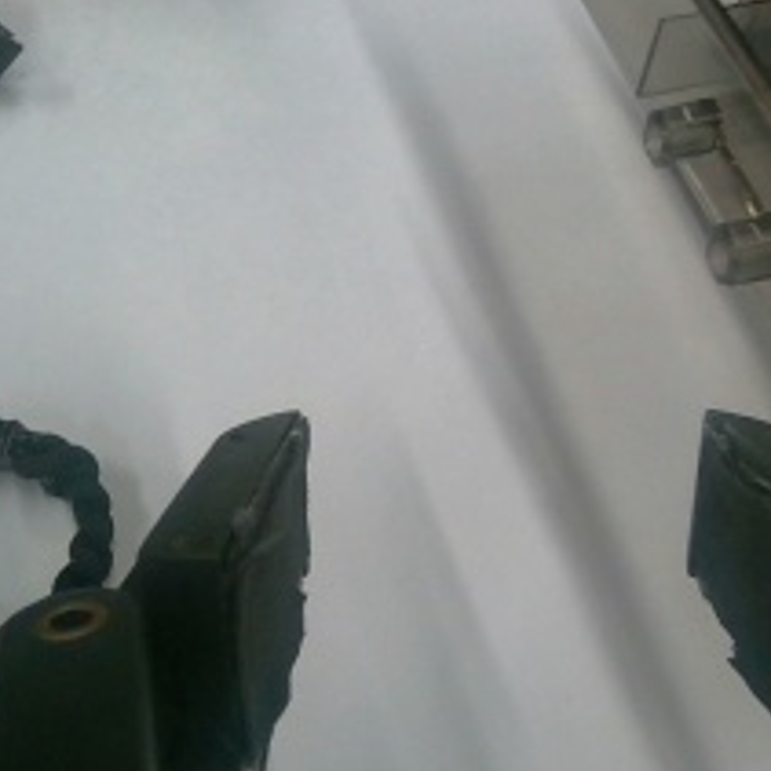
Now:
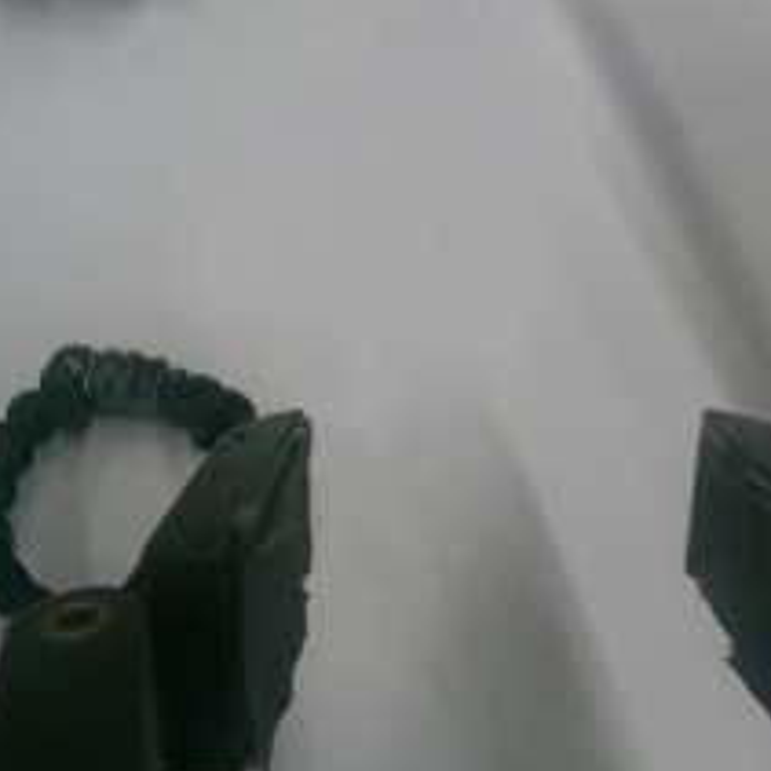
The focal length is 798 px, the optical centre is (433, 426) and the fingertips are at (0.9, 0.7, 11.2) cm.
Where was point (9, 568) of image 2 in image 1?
out of view
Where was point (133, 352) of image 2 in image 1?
out of view
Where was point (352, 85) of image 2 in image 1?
[201, 175]
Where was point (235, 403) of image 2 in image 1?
[79, 456]
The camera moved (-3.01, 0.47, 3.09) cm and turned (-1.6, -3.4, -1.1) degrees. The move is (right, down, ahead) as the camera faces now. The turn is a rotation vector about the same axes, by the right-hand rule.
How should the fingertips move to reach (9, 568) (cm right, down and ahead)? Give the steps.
Same point in image 1: out of view, so can't triangulate
Estimated depth ≈ 12.9 cm
Right of the camera = (x - centre x) * depth / focal length = (9 - 433) * 12.9 / 798 = -6.9 cm
Down from the camera = (y - centre y) * depth / focal length = (568 - 426) * 12.9 / 798 = 2.3 cm
From the fingertips = (right, down, depth) - fingertips = (-6.9, 2.3, 12.9) - (0.9, 0.7, 11.2) = (-7.8, 1.6, 1.7) cm
Between the fingers? no
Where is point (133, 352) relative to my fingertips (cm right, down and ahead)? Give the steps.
Same point in image 1: out of view, so can't triangulate
Estimated depth ≈ 14.3 cm
Right of the camera = (x - centre x) * depth / focal length = (133 - 433) * 14.3 / 798 = -5.4 cm
Down from the camera = (y - centre y) * depth / focal length = (352 - 426) * 14.3 / 798 = -1.3 cm
From the fingertips = (right, down, depth) - fingertips = (-5.4, -1.3, 14.3) - (0.9, 0.7, 11.2) = (-6.3, -2.0, 3.1) cm
Between the fingers? no
